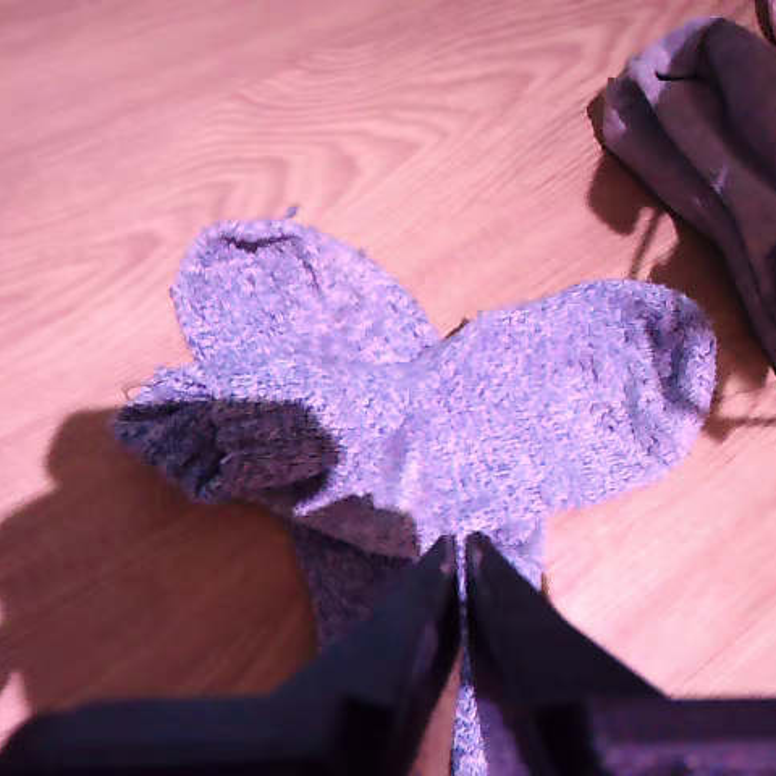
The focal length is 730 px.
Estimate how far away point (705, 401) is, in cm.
28.6
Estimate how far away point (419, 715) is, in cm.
8.8
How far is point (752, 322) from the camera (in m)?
0.326
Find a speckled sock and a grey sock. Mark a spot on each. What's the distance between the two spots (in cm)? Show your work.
Speckled sock: pixel (325, 408), depth ≈ 24.3 cm
Grey sock: pixel (713, 117), depth ≈ 31.2 cm
Difference in the image plane ≈ 19.7 cm
Depth difference = 31.2 − 24.3 = 6.9 cm
Straight-line distance = √(difference in the image plane² + depth difference²) = √(19.7² + 6.9²) = 20.9 cm
